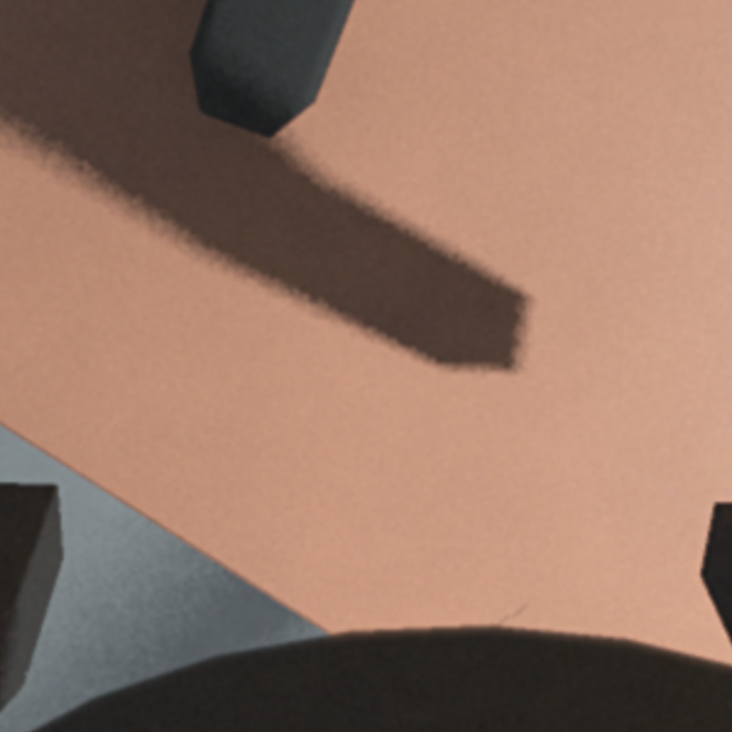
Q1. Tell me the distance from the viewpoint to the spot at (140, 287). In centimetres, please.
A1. The depth is 15.8 centimetres.

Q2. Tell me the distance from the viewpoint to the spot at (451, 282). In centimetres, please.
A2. The depth is 15.8 centimetres.

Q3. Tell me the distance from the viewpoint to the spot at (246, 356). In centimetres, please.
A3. The depth is 16.3 centimetres.

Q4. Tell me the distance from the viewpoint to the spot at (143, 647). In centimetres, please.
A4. The depth is 122.6 centimetres.

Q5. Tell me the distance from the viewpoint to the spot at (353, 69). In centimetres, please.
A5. The depth is 14.5 centimetres.

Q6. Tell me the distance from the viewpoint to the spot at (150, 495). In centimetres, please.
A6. The depth is 17.3 centimetres.

